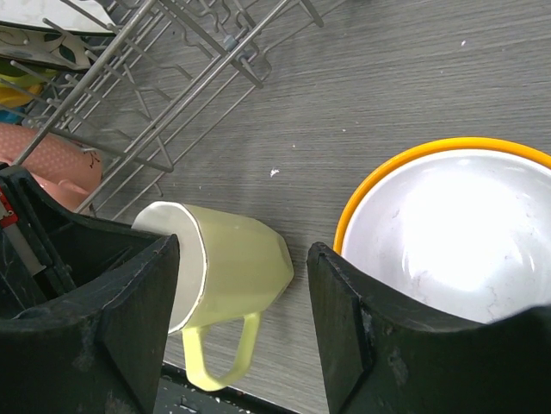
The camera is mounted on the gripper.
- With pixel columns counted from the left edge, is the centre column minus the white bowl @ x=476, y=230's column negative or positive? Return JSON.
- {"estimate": "negative"}
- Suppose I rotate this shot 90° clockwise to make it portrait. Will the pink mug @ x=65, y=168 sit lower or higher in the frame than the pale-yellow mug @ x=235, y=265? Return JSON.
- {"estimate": "higher"}
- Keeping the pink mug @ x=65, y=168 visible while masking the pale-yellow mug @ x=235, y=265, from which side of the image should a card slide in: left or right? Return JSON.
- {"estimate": "right"}
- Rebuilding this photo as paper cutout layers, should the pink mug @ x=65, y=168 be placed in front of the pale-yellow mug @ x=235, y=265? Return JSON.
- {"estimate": "no"}
